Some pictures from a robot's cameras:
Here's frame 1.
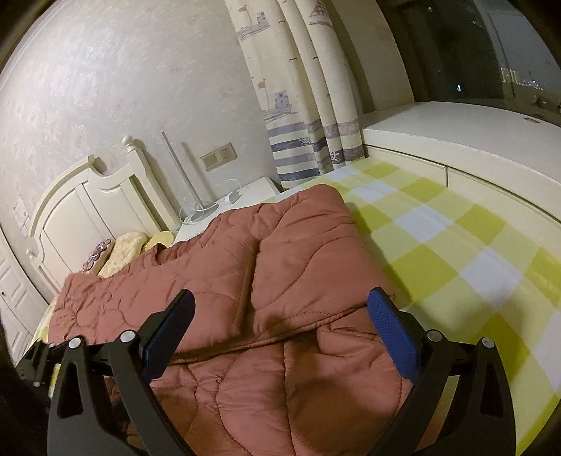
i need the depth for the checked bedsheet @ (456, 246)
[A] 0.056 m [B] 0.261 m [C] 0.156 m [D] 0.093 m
C
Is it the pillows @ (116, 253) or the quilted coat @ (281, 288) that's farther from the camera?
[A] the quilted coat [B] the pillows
B
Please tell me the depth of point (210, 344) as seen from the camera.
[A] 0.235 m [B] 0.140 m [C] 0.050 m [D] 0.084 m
B
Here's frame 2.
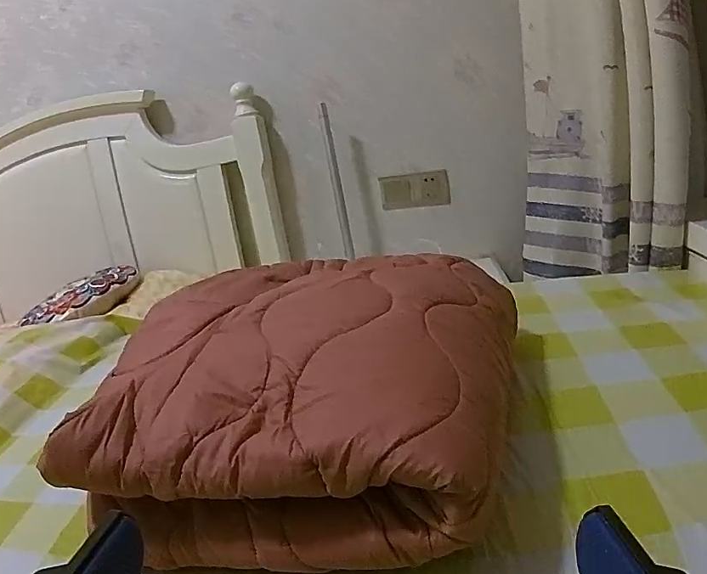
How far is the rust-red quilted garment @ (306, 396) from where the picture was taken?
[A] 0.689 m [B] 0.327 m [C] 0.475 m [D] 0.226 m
D
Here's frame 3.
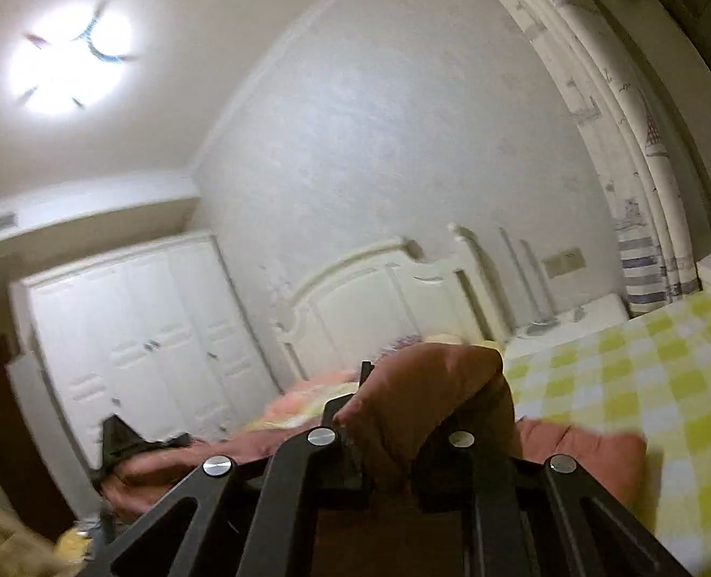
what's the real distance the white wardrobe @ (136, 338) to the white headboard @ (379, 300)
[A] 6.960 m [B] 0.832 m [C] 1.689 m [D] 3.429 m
C
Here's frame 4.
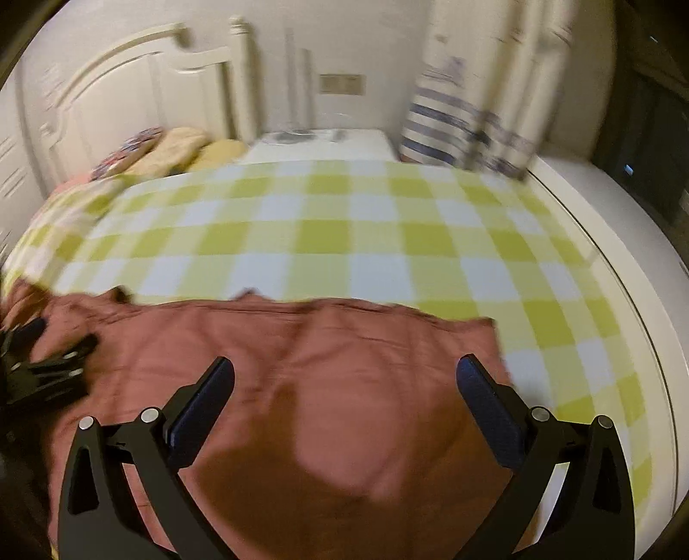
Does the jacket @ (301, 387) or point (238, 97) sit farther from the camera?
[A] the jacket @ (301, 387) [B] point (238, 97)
B
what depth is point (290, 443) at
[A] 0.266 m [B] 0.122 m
B
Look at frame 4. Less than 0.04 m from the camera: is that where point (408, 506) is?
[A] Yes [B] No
B
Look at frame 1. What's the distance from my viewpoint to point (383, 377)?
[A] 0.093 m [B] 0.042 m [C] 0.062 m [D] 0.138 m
A
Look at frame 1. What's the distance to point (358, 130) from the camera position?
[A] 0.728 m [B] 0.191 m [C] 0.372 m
C
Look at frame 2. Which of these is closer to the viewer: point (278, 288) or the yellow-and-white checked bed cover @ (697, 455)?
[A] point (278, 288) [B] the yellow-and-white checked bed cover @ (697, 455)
B
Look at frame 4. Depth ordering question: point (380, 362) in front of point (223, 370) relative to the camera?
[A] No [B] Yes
A
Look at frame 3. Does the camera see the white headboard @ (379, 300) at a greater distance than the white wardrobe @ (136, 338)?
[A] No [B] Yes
A
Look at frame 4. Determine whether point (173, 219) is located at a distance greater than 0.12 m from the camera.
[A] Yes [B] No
A
